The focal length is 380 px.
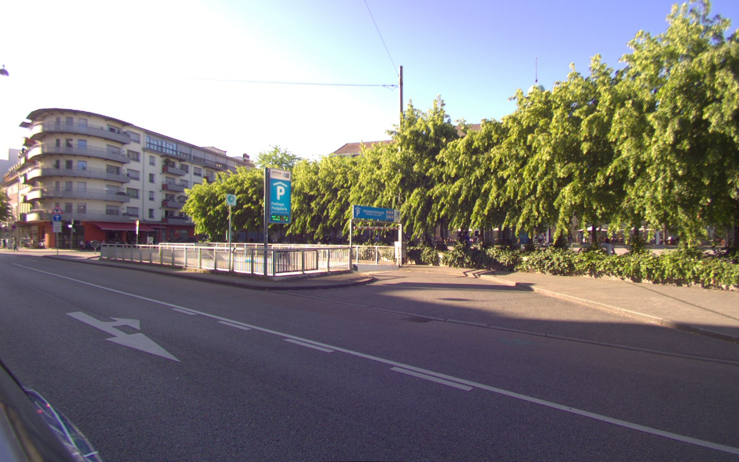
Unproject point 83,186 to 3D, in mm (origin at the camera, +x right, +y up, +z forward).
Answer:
(-38309, 5770, 52559)

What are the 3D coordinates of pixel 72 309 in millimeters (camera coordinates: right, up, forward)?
(-6133, -1643, 8097)

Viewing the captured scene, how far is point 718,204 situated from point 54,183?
65.9 metres

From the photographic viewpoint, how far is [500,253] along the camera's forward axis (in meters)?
16.6

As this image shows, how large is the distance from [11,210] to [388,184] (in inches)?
2788

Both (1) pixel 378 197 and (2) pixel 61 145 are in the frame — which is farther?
(2) pixel 61 145

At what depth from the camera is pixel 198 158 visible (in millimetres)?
72159

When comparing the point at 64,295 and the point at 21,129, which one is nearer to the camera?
the point at 64,295

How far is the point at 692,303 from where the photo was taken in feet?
28.3

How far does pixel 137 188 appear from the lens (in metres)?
59.5

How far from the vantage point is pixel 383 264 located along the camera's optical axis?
22.3m

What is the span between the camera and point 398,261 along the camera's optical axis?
766 inches

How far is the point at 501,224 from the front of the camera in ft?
53.0

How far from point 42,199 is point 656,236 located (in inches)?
2521

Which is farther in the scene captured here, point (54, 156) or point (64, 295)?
point (54, 156)

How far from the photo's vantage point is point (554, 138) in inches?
532

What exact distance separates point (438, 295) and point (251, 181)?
26.1 m

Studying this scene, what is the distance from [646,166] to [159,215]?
67215mm

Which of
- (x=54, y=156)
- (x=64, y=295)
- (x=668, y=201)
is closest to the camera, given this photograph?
(x=64, y=295)

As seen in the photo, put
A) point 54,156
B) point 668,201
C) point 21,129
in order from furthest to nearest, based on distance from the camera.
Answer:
1. point 21,129
2. point 54,156
3. point 668,201

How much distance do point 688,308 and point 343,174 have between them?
2136 centimetres

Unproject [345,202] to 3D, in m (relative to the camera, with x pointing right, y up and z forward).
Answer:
(-1.25, 1.80, 26.22)

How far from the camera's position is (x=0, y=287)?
11.9 meters
